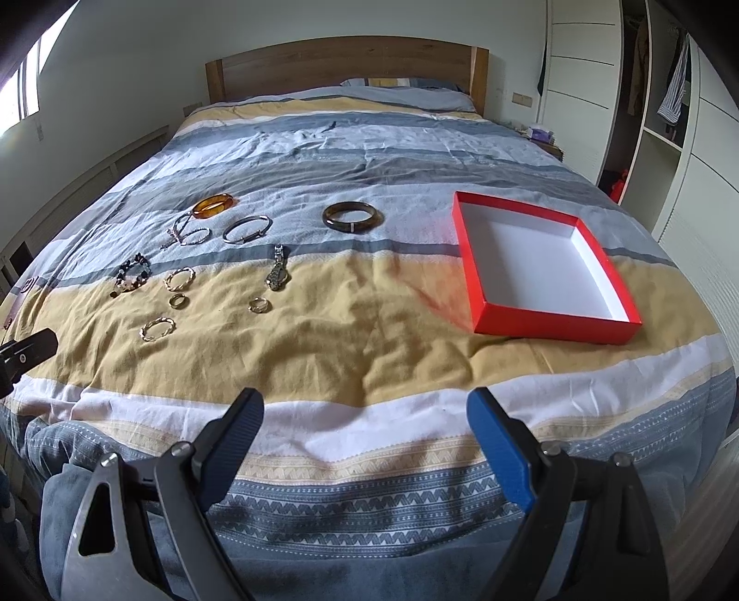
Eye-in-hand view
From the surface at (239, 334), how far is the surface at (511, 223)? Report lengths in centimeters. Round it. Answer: About 37 cm
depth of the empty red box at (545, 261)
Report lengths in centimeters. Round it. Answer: About 31 cm
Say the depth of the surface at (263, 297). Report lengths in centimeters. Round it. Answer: About 26 cm
